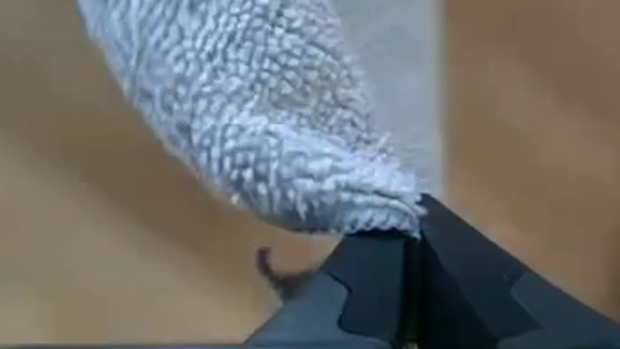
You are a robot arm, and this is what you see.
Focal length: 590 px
In the comparison between the spot at pixel (317, 86) and the spot at pixel (447, 37), the closer to the camera is the spot at pixel (317, 86).
Of the pair the spot at pixel (99, 329) and the spot at pixel (264, 24), the one farther out is the spot at pixel (99, 329).
The camera is separated from the spot at pixel (363, 247) by 8.3 centimeters.
The spot at pixel (127, 247) sits 25.0 centimeters from the camera.
The range from the camera to the spot at pixel (262, 156) is 11.6 centimeters.
The segment joining the spot at pixel (447, 37) and the spot at pixel (363, 247) has a length of 15.8 centimeters.
